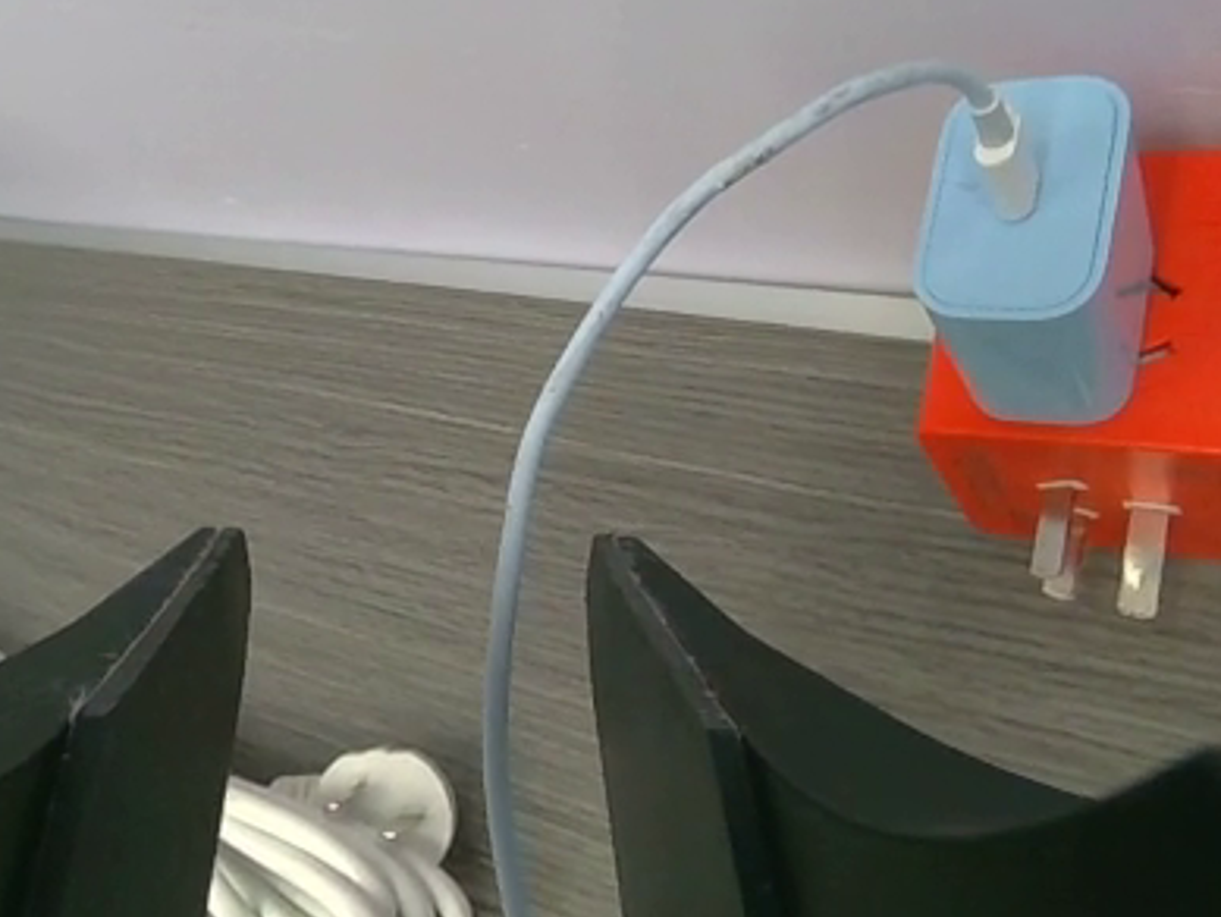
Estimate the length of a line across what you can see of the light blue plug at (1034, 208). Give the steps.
True size ≈ 5.5 cm
Edge pixels: (1034, 80), (1034, 419)
Size in the image = 419 − 80 = 339 px
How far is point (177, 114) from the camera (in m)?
0.38
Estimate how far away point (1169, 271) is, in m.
0.21
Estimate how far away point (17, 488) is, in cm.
46.3
